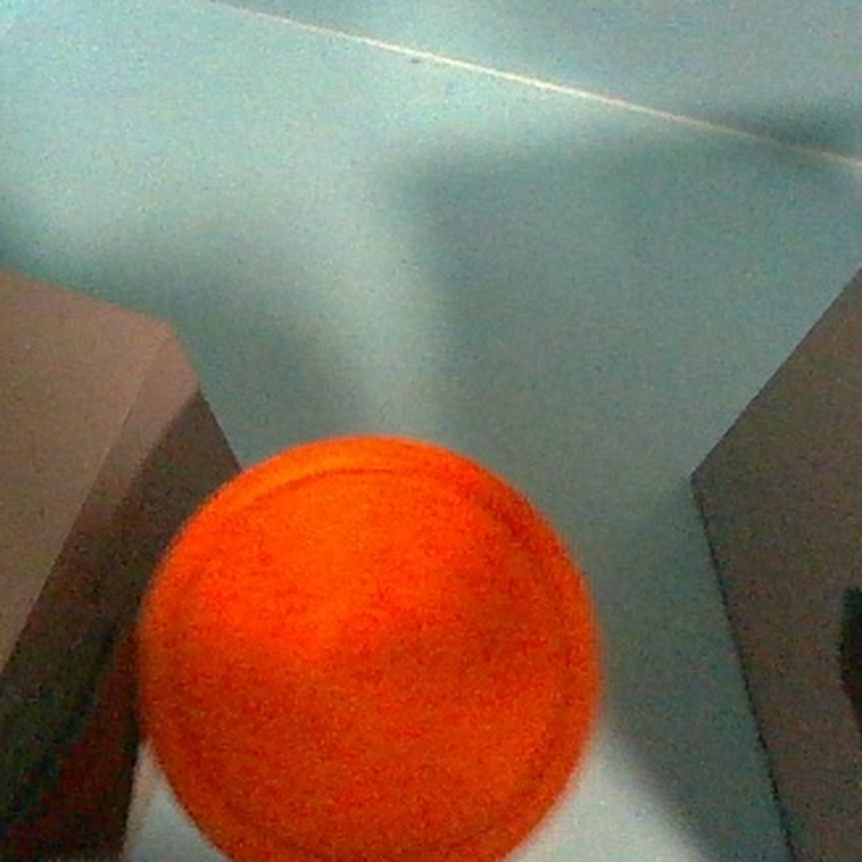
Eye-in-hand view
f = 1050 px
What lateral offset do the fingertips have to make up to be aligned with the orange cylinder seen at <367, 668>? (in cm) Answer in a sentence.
The TCP must translate sideways to align with the orange cylinder seen at <367, 668>, by 0.7 centimeters left.
